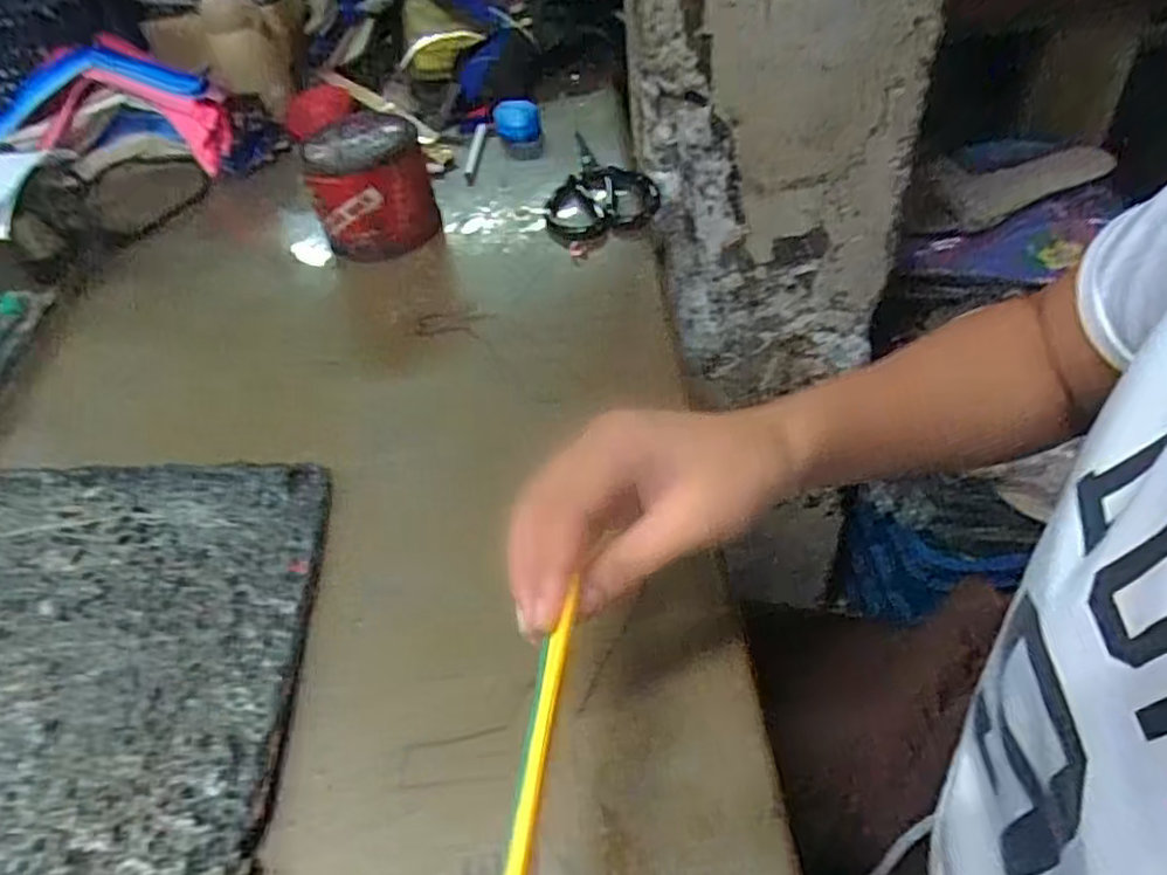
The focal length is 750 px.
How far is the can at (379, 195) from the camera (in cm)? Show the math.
Edges: (347, 116), (392, 257)
Real span parallel to the image plane ≈ 13.1 cm
Span in the image = √((392 − 347)² + (257 − 116)²) = 148 px
Distance = focal length × real span ÷ span in the image = 750 × 13.1 ÷ 148 = 66.4 cm
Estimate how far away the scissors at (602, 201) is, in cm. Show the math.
Edges: (576, 132), (585, 254)
Real span parallel to the image plane ≈ 11.3 cm
Span in the image = √((585 − 576)² + (254 − 132)²) = 122 px
Distance = focal length × real span ÷ span in the image = 750 × 11.3 ÷ 122 = 69.5 cm
